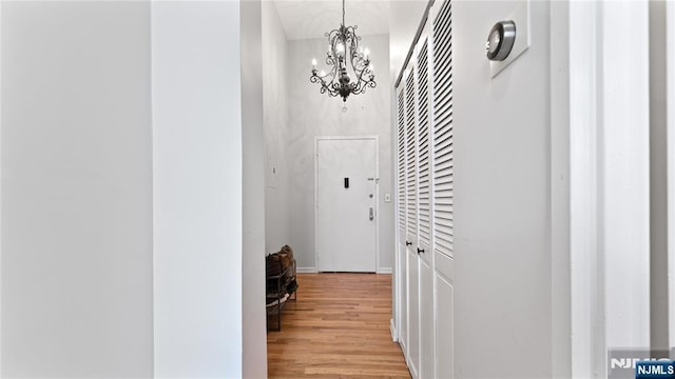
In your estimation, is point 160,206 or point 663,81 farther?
point 160,206

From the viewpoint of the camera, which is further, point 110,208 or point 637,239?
point 110,208

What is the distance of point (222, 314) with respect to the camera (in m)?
0.74

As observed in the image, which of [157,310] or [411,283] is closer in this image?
[157,310]

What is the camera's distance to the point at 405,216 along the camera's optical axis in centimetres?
211

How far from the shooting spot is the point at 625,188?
0.40 metres

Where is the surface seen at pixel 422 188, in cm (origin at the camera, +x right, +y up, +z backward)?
(45, 0, -158)

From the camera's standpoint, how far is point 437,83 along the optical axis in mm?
1286

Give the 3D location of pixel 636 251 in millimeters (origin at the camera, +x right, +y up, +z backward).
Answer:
(398, -82, -400)

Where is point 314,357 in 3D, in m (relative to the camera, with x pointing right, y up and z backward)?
(-0.16, -1.21, -2.16)

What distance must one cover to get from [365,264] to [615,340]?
4.37 m

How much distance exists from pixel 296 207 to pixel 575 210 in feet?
14.7

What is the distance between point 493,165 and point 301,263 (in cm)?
433

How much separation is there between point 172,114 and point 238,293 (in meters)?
0.46

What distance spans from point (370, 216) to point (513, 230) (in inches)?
160

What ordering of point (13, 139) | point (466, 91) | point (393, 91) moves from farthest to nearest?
point (393, 91)
point (466, 91)
point (13, 139)

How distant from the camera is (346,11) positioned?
4023 millimetres

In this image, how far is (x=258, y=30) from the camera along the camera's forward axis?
0.95 m

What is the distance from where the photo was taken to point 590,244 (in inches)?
16.7

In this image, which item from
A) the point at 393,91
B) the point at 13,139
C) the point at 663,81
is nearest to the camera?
the point at 663,81

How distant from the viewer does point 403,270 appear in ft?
7.18

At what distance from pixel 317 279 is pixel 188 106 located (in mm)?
3911

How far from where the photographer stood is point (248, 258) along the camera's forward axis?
2.77 ft
